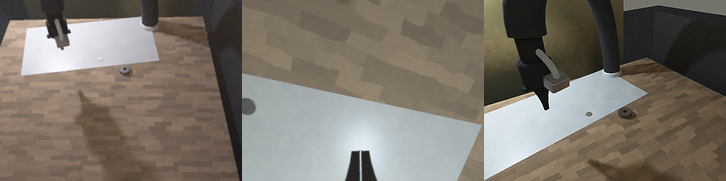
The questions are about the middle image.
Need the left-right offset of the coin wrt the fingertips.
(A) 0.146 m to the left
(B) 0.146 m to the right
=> (A) 0.146 m to the left
